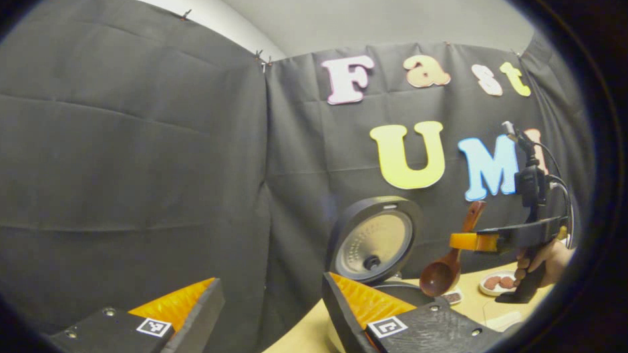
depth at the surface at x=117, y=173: 17.4 inches.
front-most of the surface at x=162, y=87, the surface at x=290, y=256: The surface at x=162, y=87.
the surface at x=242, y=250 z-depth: 34.2 inches.
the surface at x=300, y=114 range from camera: 46.3 inches.
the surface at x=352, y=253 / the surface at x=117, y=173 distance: 28.5 inches.
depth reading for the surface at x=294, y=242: 41.7 inches.
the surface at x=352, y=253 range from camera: 19.5 inches.
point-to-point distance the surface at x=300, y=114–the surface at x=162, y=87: 30.0 inches.
